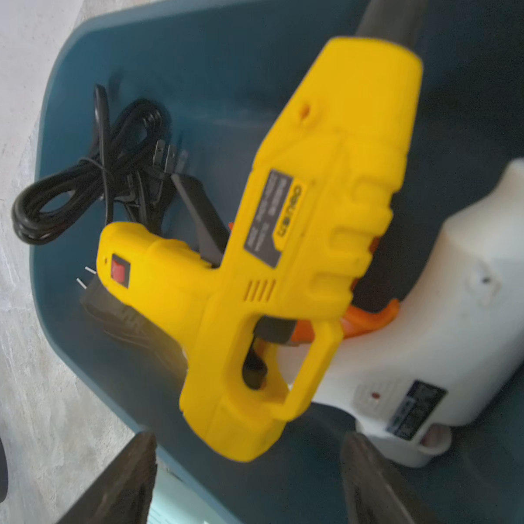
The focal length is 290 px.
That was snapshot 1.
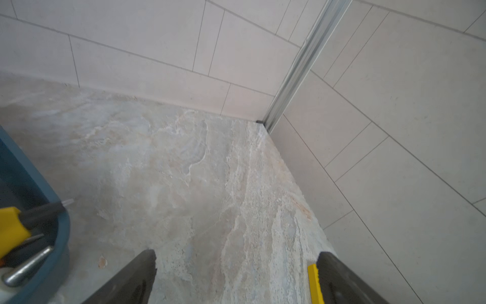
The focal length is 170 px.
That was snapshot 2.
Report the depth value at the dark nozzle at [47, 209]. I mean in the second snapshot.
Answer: 13.0 cm
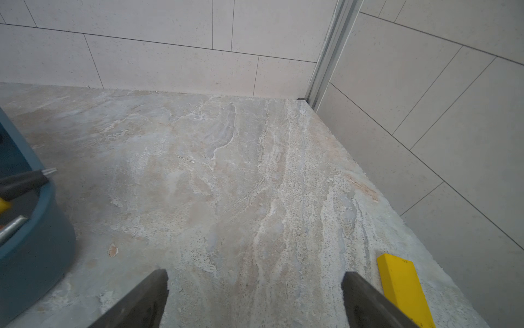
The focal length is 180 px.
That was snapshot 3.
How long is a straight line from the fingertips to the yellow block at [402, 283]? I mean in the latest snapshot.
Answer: 17.1 cm
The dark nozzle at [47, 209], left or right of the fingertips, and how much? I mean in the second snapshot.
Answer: Left 14.5 cm
